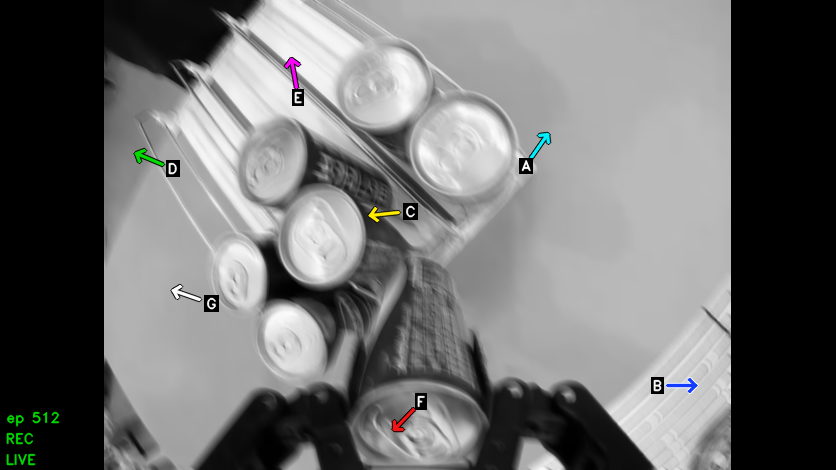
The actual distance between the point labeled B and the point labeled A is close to 44.3 cm.
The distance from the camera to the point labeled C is 18.0 cm.
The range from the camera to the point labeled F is 10.2 cm.
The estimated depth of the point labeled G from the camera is 37.8 cm.
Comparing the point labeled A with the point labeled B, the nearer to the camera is the point labeled A.
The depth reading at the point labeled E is 33.1 cm.
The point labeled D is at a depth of 150.3 cm.
